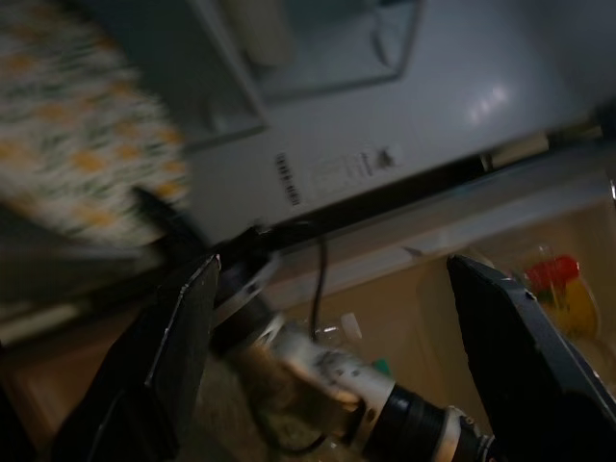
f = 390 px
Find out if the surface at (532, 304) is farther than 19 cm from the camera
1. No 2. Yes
1. No
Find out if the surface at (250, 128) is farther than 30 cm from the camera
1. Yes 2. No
1. Yes
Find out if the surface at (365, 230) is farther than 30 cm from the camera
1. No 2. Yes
2. Yes
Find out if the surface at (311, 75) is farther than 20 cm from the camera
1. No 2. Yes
2. Yes
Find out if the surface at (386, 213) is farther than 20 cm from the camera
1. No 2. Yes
2. Yes
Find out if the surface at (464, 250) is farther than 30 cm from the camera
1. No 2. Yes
2. Yes
